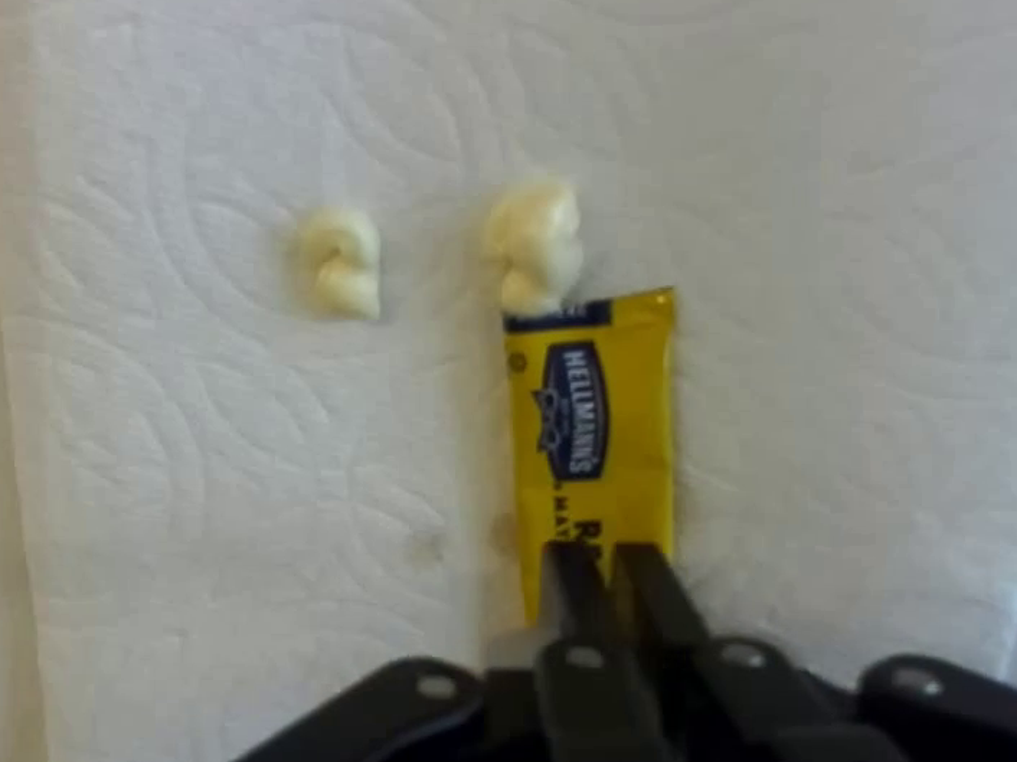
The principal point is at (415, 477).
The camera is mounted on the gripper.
From the gripper camera's point of view, where exactly is the pale dab? Please answer with x, y, z in inches using the axes x right, y down, z forward. (0.8, -1.5, 6.8)
